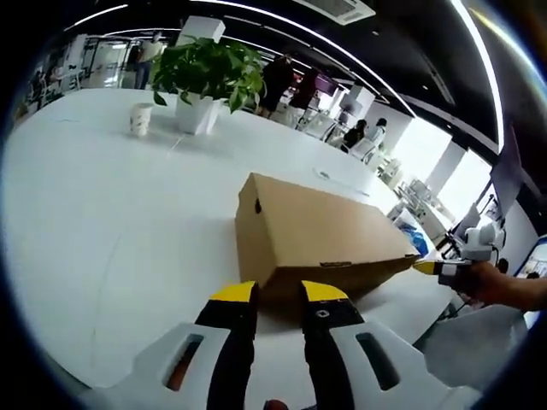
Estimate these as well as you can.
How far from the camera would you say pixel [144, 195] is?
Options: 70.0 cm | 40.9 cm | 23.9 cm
23.9 cm
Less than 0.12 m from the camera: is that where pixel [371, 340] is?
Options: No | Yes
Yes
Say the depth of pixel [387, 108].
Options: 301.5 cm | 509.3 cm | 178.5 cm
509.3 cm
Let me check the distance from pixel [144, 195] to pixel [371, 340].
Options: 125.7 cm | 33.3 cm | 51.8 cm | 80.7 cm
33.3 cm
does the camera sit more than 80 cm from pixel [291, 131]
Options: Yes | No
Yes
